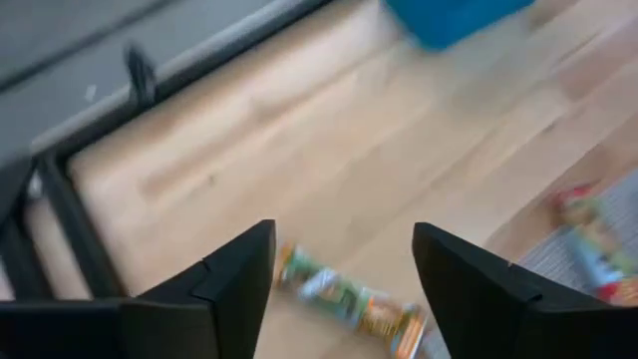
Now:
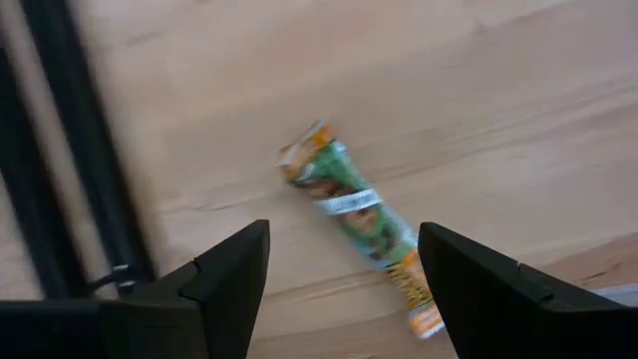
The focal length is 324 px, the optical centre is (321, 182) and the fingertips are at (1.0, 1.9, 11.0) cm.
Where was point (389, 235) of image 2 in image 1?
[351, 293]
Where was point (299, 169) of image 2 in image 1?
[279, 275]
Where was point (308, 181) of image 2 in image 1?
[287, 280]
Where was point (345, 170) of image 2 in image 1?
[308, 263]
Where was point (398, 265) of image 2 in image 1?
[365, 312]
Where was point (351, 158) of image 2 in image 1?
[310, 255]
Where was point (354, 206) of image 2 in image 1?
[322, 282]
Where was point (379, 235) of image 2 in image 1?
[345, 295]
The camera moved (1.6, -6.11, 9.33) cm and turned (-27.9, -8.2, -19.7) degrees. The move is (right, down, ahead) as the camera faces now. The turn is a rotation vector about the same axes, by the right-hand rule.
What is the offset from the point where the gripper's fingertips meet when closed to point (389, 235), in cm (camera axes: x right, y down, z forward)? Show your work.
Match in image 1: (351, 293)
Lens distortion: small
Corrected for the turn = (351, 293) rotated by (27.9, 8.2, 19.7) degrees = (384, 146)
Shift in y = 146 - 235 = -89 px
Pixels from centre = 146 - 182 = -36 px
Depth = (focal length * move down - pixels from centre * move ahead) / shift = (324 * (-6.11) - (-36) * 9.33) / (-89) = (-1979.64 - (-335.88)) / (-89) = -1643.76 / (-89) = 18.5 cm
Right of the camera = (x - centre x) * depth / focal length = (389 - 321) * 18.5 / 324 = 3.9 cm
Down from the camera = (y - centre y) * depth / focal length = (235 - 182) * 18.5 / 324 = 3.0 cm
From the fingertips = (right, down, depth) - fingertips = (3.9, 3.0, 18.5) - (1.0, 1.9, 11.0) = (2.9, 1.1, 7.5) cm
Would closing now pinch that exact spot? no
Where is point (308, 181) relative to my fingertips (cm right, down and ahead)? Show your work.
Match in image 1: (287, 280)
Lens distortion: small
Corrected for the turn = (287, 280) rotated by (27.9, 8.2, 19.7) degrees = (331, 112)
Shift in y = 112 - 181 = -69 px
Pixels from centre = 112 - 182 = -70 px
Depth = (focal length * move down - pixels from centre * move ahead) / shift = (324 * (-6.11) - (-70) * 9.33) / (-69) = (-1979.64 - (-653.1)) / (-69) = -1326.54 / (-69) = 19.2 cm
Right of the camera = (x - centre x) * depth / focal length = (308 - 321) * 19.2 / 324 = -0.8 cm
Down from the camera = (y - centre y) * depth / focal length = (181 - 182) * 19.2 / 324 = -0.1 cm
From the fingertips = (right, down, depth) - fingertips = (-0.8, -0.1, 19.2) - (1.0, 1.9, 11.0) = (-1.8, -2.0, 8.2) cm
Would closing now pinch that exact spot? no
